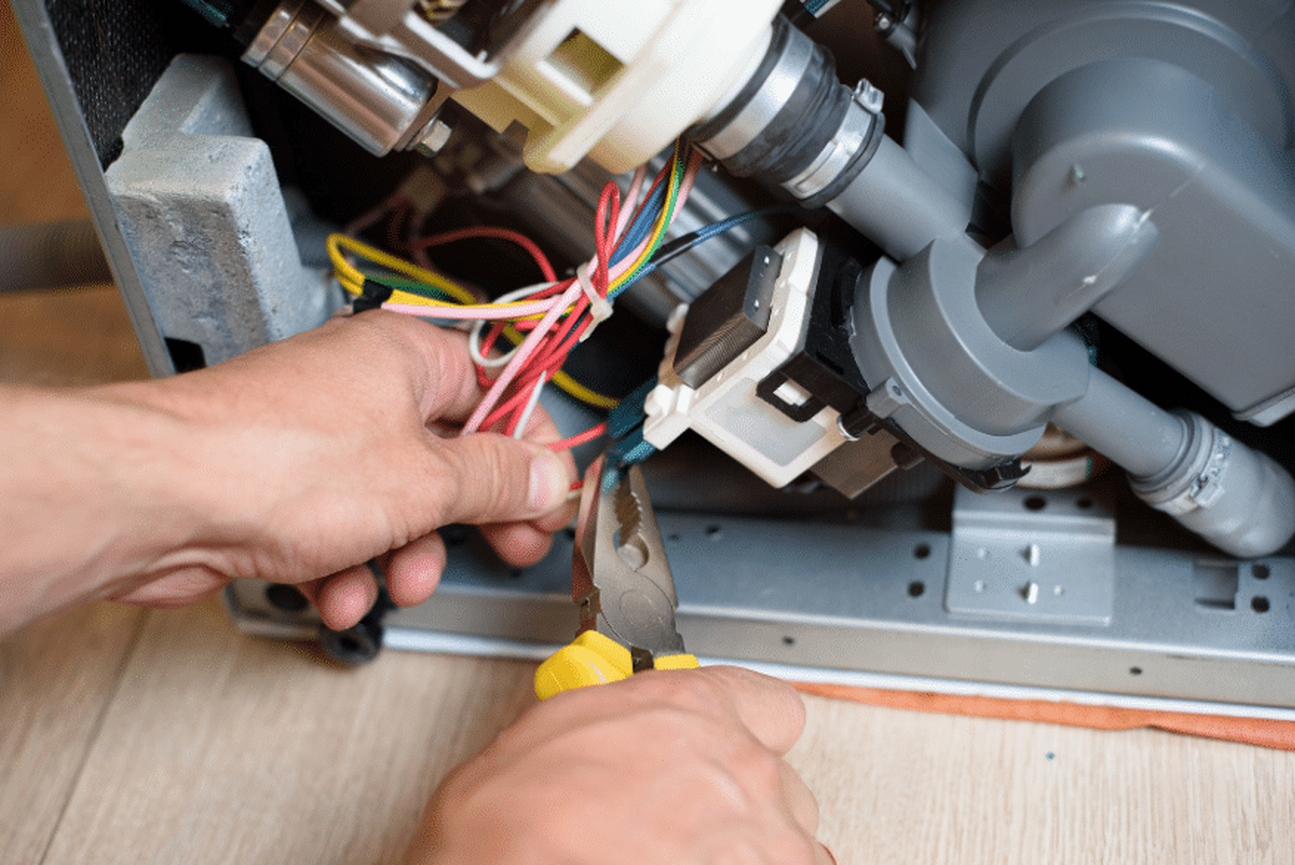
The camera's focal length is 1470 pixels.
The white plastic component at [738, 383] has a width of 7 cm.
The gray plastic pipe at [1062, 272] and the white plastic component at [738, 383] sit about 11 cm from each other.
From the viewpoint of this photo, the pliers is 50 cm away.
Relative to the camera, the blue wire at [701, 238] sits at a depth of 52 cm.
